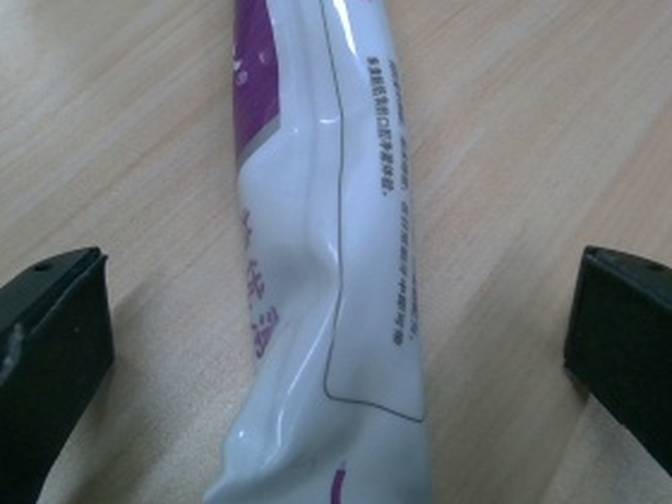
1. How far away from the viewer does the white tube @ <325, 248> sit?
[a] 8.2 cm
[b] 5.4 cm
a
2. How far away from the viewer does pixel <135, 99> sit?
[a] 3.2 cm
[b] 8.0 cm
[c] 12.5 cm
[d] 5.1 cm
c
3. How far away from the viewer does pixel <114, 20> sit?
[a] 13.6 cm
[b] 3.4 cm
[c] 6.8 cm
a
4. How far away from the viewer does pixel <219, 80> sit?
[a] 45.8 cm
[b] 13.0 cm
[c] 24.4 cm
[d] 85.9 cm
b
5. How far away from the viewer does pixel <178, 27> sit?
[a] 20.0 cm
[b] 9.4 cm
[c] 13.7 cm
c
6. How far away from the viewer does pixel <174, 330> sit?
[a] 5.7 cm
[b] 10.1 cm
b
